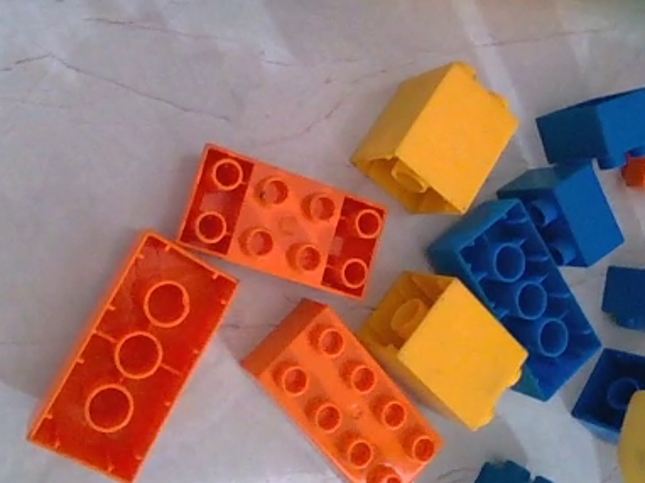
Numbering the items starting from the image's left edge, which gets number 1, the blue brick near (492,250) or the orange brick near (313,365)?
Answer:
the orange brick
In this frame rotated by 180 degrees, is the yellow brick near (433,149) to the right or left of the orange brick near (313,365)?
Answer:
left
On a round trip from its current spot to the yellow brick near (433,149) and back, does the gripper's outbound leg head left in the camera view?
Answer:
no
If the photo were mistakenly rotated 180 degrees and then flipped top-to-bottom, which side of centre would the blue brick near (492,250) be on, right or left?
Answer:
left
